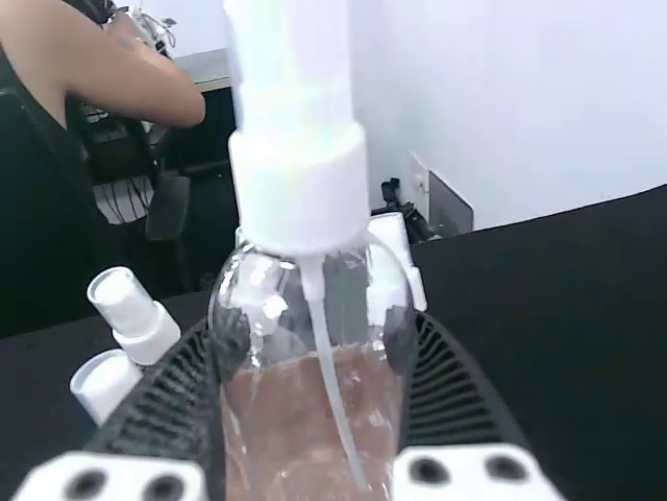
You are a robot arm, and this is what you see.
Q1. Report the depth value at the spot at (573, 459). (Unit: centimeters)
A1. 23.9

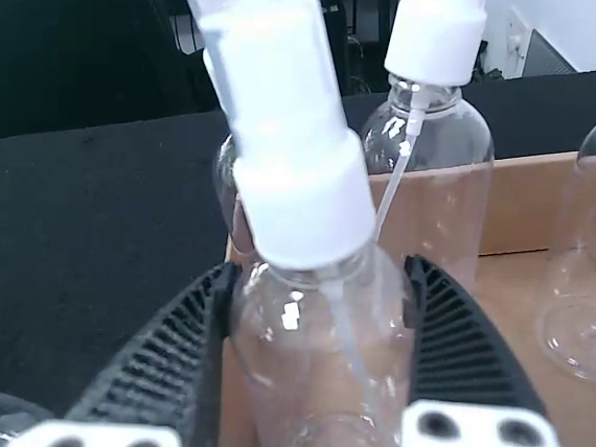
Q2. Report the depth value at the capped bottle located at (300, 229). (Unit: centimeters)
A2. 9.4

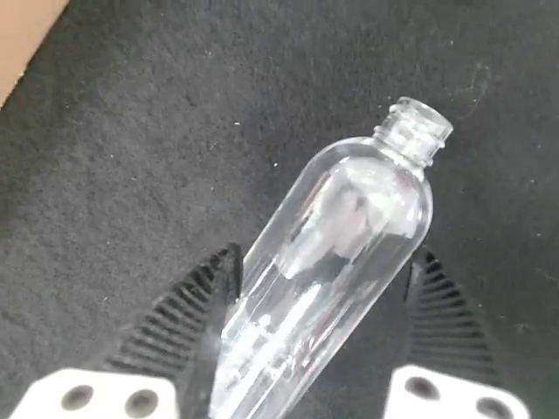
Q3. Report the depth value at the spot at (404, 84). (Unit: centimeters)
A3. 13.2

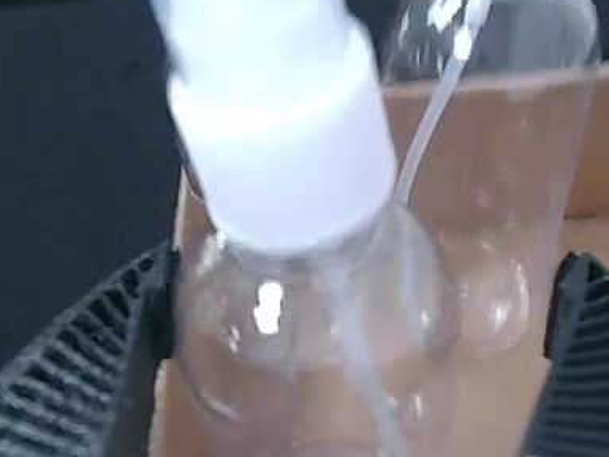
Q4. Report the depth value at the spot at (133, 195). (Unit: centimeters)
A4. 23.9

